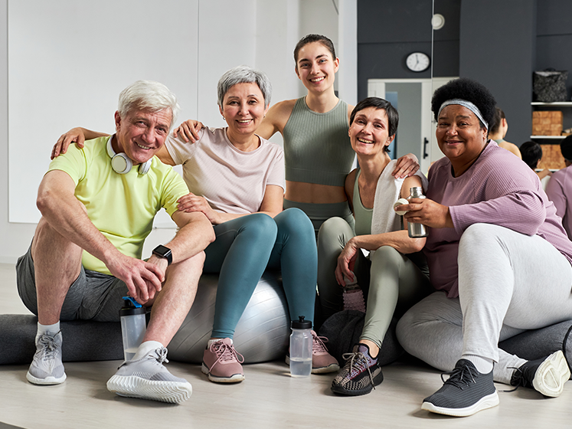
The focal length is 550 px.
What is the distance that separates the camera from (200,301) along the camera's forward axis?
1.96m

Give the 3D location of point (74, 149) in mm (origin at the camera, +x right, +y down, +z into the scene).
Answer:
(-678, -207, 1783)

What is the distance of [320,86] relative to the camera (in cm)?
252

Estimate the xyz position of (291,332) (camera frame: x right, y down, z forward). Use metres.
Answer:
(0.02, 0.43, 2.02)

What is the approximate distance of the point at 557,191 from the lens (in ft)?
12.9

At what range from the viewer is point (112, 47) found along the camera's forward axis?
18.4ft

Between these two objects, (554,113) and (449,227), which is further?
(554,113)

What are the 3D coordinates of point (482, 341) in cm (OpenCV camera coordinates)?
(55, 35, 153)

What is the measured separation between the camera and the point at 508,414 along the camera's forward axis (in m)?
1.51

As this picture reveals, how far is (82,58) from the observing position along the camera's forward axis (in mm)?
5555

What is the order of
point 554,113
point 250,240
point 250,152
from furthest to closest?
point 554,113
point 250,152
point 250,240

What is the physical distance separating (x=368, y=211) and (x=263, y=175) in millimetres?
454

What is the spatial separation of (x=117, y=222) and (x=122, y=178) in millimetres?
148

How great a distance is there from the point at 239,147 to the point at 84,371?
1022 millimetres

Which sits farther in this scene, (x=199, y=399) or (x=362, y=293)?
(x=362, y=293)

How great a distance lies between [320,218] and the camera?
2498 millimetres

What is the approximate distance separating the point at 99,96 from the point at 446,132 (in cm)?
453

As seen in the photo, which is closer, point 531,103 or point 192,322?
point 192,322

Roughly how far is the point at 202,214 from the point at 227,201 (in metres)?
0.34

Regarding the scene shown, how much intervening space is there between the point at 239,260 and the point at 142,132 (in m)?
0.52

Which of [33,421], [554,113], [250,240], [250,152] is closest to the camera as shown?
[33,421]

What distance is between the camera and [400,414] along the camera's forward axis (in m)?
1.51

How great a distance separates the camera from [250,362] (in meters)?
2.02
